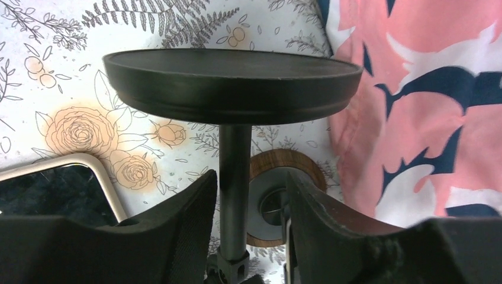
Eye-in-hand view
Left or right: which way must the jaws travel to line up with the beige case at pixel [84, 159]?
=> Easy: left.
how far is the beige case at pixel [84, 159] in front of gripper along the direction its pointing
Give it in centimetres.
=> That'd be 1.8 centimetres.
What's the left-right separation from the fingertips to the phone stand at pixel [235, 89] in centimetres?
=> That's 0.4 centimetres to the left.
